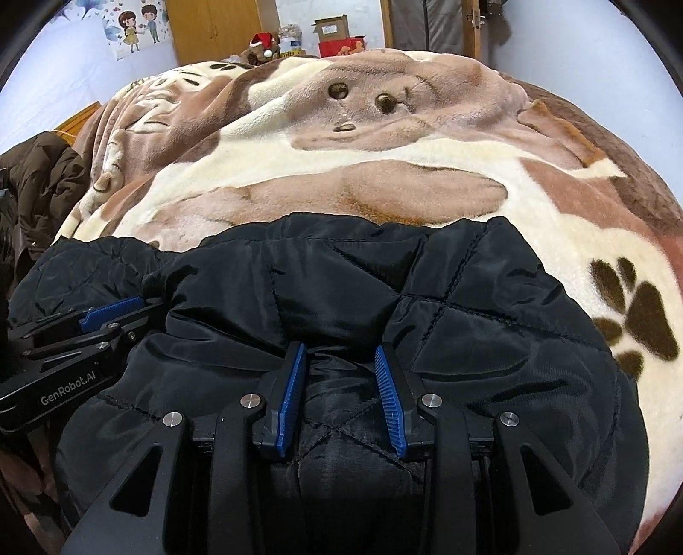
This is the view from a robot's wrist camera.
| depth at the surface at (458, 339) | 0.107 meters |
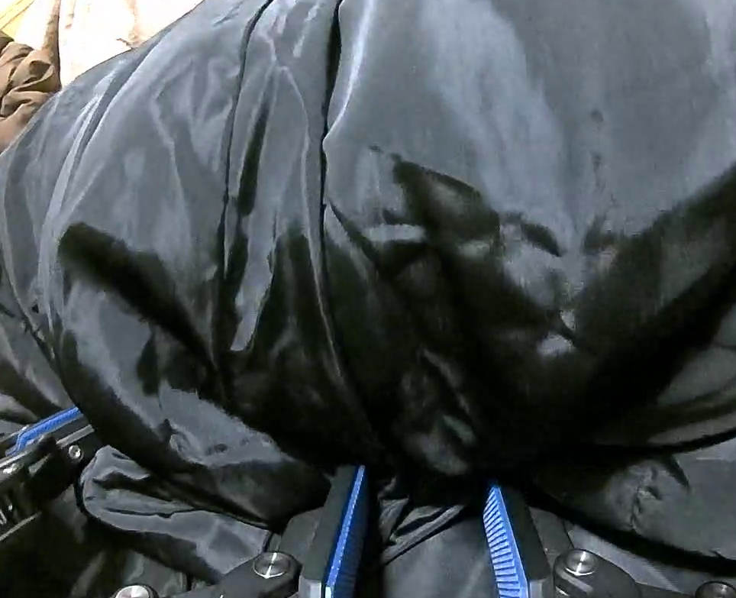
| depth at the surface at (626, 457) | 0.087 meters |
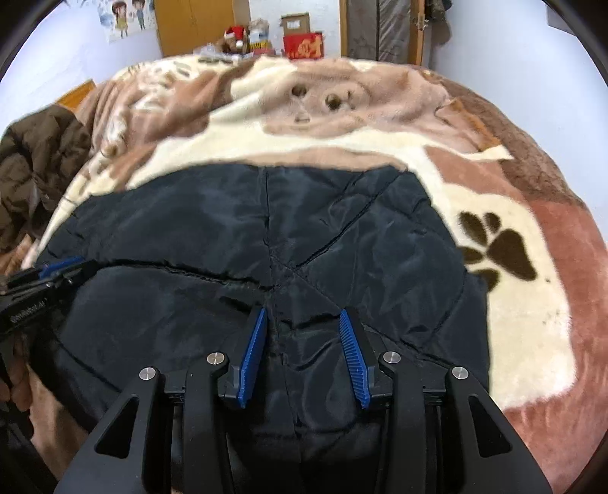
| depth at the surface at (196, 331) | 0.103 meters |
